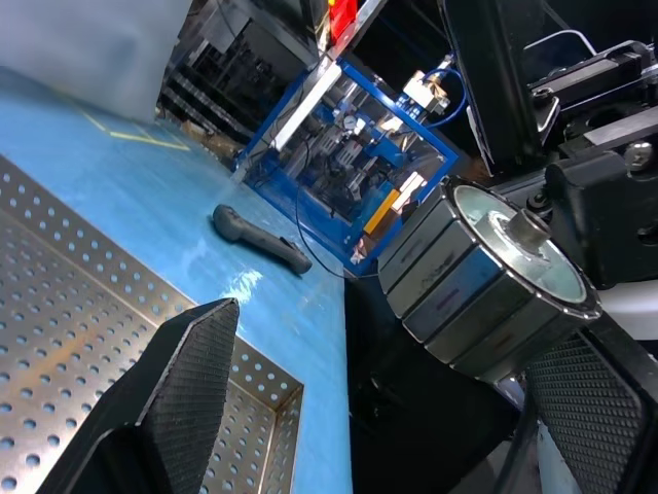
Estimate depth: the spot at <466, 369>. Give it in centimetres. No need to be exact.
8 cm.
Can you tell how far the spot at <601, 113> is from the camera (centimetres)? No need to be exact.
13 cm.
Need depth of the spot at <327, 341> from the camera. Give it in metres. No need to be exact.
0.61 m.
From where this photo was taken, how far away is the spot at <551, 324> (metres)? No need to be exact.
0.07 m.
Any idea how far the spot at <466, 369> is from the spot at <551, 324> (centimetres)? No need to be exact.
2 cm.
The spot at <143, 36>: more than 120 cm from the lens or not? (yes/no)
No.
